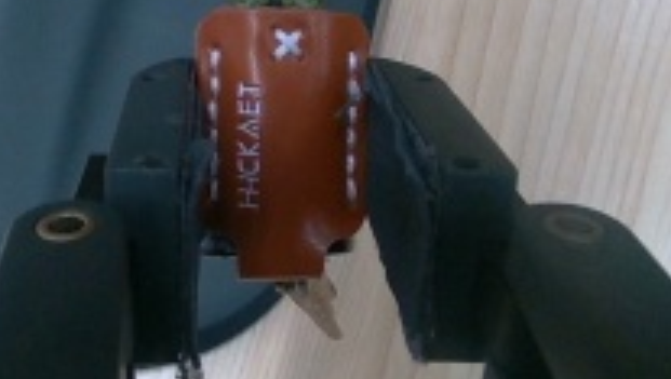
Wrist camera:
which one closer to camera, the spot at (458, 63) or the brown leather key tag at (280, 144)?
the brown leather key tag at (280, 144)
